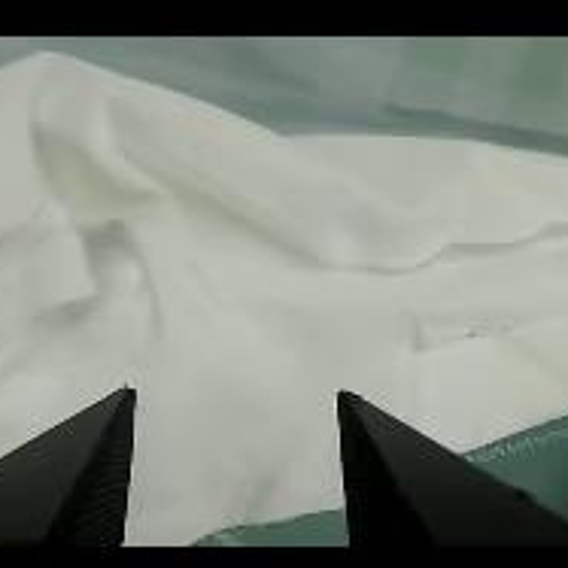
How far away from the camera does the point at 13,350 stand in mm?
226

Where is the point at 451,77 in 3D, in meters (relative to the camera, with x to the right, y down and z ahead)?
(0.068, -0.085, 0.306)

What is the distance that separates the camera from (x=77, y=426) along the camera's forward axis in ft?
0.306

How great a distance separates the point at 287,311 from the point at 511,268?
6.12 inches

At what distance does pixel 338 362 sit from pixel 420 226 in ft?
0.236

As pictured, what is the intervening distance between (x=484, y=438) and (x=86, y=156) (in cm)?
32.7

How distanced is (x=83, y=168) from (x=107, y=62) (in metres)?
0.032

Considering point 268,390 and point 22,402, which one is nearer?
point 22,402

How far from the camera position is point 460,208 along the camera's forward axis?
1.132 ft

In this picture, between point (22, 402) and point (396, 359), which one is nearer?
point (22, 402)

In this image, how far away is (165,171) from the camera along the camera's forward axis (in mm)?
235

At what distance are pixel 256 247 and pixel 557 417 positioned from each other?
32.6cm

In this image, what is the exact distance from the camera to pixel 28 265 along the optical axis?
218 mm

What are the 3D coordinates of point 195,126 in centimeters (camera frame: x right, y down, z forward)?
(-2.8, -5.1, 23.6)

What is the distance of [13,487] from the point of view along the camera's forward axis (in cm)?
7.5

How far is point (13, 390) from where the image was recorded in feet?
0.759

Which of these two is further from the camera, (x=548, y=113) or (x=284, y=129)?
(x=548, y=113)

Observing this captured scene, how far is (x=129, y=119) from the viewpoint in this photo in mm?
220

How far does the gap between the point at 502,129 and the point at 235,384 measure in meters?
0.170

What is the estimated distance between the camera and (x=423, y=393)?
39.0 centimetres

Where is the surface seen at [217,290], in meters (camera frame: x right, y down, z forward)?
(-0.025, 0.002, 0.270)
